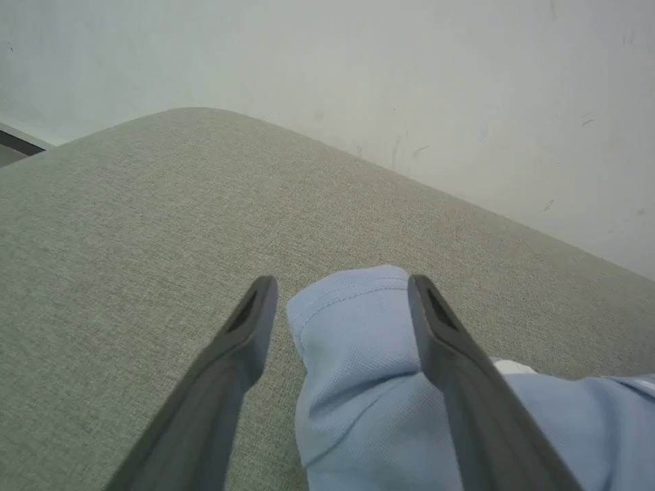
### From this vantage point, how far off is point (316, 164) in centimeters?
~37.2 cm.

### Range to point (312, 45) in centimeters?
~51.2 cm.

### For point (248, 252) and point (459, 26), whose distance to the camera is larger?
Point (459, 26).

### What's the depth to point (125, 318) in centimeters?
~18.6 cm.

### i need the depth for point (154, 387)
Give it in centimeters.
~16.4 cm.

### How far is point (459, 26) from point (654, 239) in centimeters?
~45.0 cm.

### What is the Euclidean distance between point (248, 252) and point (316, 164) in centimeters?
~17.2 cm.

